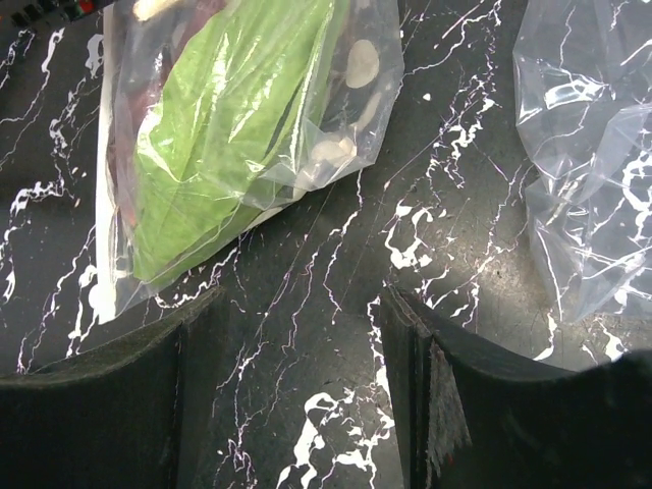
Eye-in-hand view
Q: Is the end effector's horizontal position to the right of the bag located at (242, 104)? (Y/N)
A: Y
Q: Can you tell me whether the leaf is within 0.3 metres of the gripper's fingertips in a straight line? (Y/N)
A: Y
